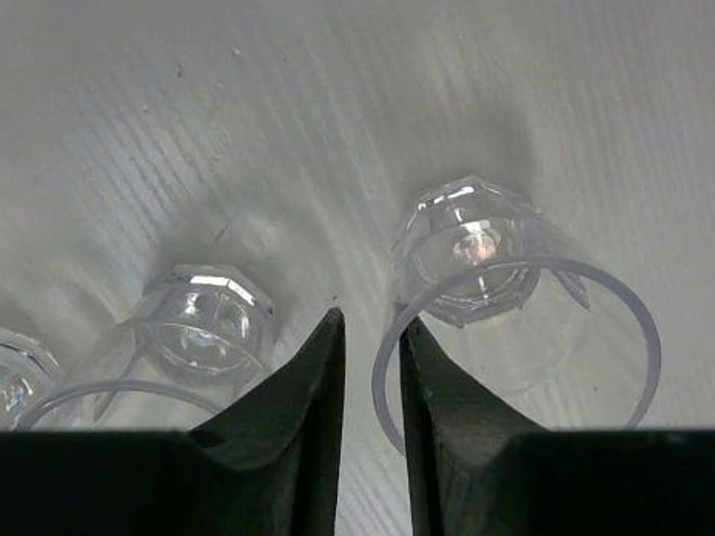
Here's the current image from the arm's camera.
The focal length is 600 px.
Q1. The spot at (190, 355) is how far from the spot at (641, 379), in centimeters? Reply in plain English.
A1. Somewhere around 16.6 cm.

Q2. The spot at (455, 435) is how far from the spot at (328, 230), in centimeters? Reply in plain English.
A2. Somewhere around 12.5 cm.

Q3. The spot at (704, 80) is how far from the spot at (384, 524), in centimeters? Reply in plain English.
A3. Somewhere around 20.6 cm.

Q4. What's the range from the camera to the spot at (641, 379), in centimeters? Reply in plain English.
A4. Roughly 22.4 cm from the viewpoint.

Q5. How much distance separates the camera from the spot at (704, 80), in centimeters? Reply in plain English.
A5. Roughly 17.2 cm.

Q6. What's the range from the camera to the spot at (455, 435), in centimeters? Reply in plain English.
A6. About 7.5 cm from the camera.

